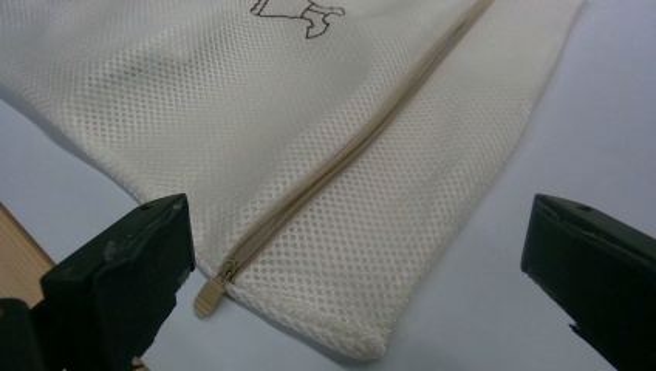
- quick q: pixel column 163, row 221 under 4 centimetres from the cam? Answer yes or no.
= no
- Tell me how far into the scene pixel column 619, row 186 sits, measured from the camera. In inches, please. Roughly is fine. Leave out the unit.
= 7
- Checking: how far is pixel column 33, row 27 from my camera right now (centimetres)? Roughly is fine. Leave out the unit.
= 26
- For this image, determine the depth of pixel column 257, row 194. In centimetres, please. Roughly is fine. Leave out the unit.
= 18
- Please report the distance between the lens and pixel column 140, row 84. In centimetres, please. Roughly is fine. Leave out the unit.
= 22
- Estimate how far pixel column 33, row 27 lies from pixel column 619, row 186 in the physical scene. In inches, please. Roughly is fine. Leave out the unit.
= 16
